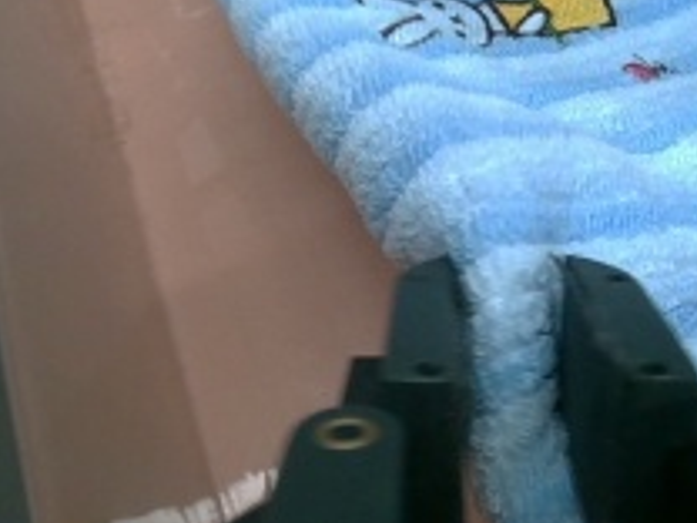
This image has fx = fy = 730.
How much greater is the camera distance to the spot at (209, 176) than to the spot at (51, 102)?
[A] 77 mm
[B] 36 mm
[C] 53 mm
Answer:
B
Could you estimate how far the spot at (219, 454) is from the camera?
[A] 99 mm
[B] 167 mm
[C] 58 mm
[D] 35 mm
Answer:
B
If I'm looking through this camera, how far away is the spot at (668, 179)?
[A] 223 mm
[B] 86 mm
[C] 359 mm
[D] 138 mm
Answer:
D
the spot at (25, 132) or the spot at (551, 293) nearer to camera
[A] the spot at (551, 293)
[B] the spot at (25, 132)
Answer:
A
